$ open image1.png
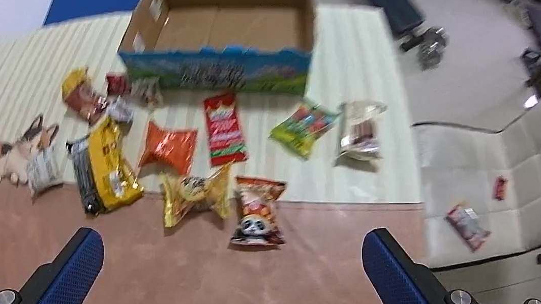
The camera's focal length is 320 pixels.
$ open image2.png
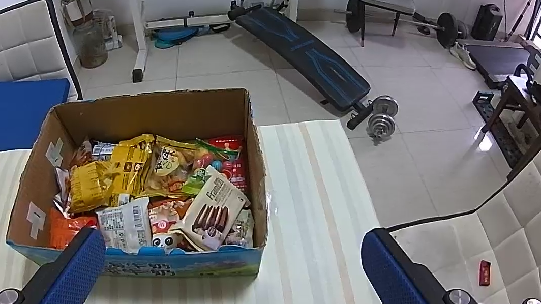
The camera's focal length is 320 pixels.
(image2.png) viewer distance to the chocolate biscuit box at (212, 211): 39.2 centimeters
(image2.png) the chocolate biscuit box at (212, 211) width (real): 6.2 centimeters
